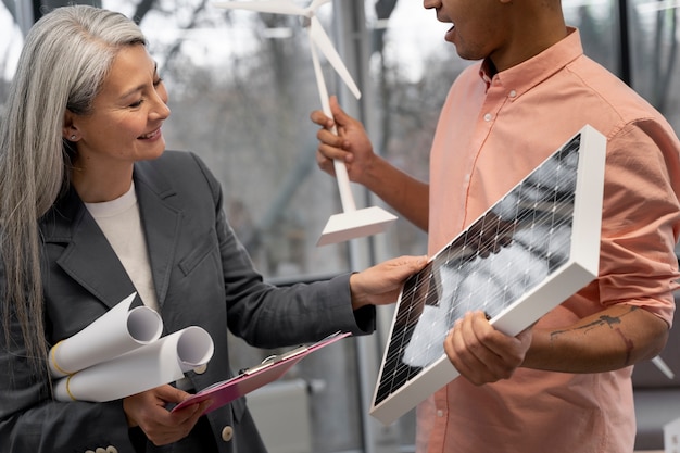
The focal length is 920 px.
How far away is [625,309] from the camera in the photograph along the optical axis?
5.54ft

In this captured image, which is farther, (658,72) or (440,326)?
(658,72)

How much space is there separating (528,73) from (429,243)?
0.45 m

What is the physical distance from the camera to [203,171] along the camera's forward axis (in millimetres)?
2184

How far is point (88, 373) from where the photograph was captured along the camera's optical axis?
178 centimetres

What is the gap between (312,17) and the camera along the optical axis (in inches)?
98.2

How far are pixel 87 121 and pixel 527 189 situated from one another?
3.09ft

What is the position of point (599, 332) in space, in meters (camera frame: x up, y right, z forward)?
(-0.19, 0.46, 1.64)

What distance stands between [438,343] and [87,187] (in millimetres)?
892

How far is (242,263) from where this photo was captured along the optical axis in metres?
2.16

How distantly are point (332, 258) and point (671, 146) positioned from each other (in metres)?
2.99

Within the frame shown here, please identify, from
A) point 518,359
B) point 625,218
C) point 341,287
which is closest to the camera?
point 518,359

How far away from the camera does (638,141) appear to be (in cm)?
170

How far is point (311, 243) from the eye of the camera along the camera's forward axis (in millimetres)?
4660

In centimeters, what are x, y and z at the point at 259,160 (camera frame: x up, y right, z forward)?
(33, -40, 455)

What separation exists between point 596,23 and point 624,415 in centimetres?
294

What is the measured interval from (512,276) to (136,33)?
1.03m

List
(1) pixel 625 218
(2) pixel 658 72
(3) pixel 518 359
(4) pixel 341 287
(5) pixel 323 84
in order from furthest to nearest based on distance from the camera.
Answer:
(2) pixel 658 72
(5) pixel 323 84
(4) pixel 341 287
(1) pixel 625 218
(3) pixel 518 359

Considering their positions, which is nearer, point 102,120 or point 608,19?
point 102,120

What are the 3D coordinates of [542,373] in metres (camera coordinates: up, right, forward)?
(-0.30, 0.41, 1.87)

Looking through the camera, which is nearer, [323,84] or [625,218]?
[625,218]

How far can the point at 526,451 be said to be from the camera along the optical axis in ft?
6.24

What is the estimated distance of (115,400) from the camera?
6.10 ft
